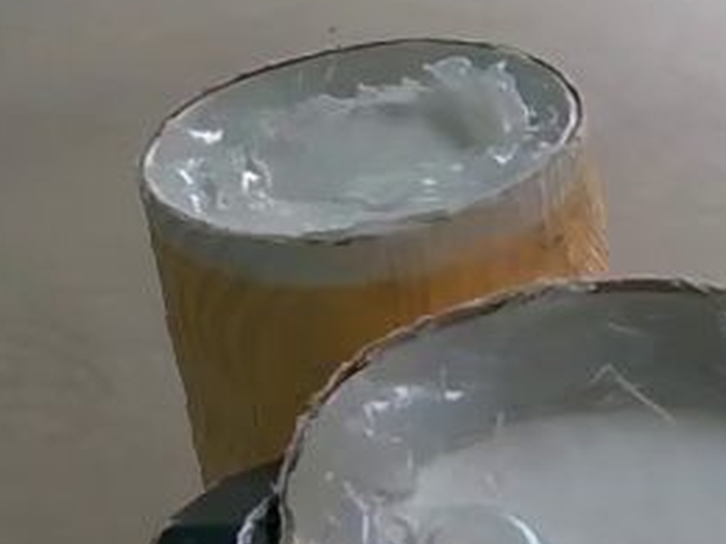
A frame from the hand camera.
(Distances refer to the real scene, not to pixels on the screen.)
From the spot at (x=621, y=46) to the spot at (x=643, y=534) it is 30.9 centimeters.
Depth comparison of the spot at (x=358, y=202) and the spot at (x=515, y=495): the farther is the spot at (x=358, y=202).
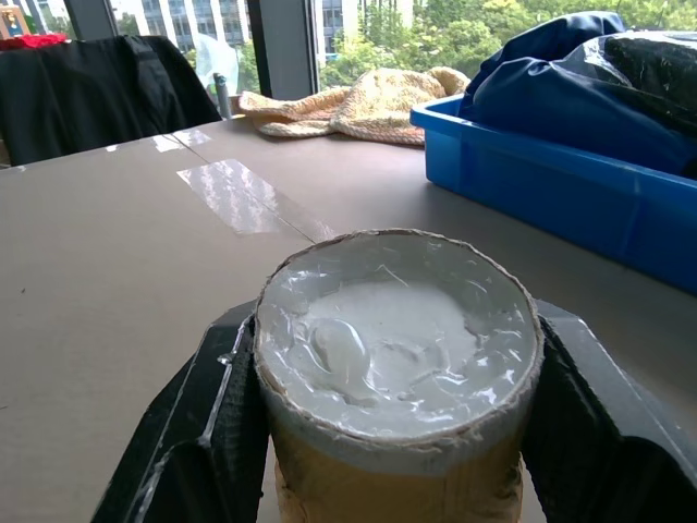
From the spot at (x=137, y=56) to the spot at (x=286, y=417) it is 98.2 centimeters.
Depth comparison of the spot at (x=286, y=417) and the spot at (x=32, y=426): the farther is the spot at (x=32, y=426).
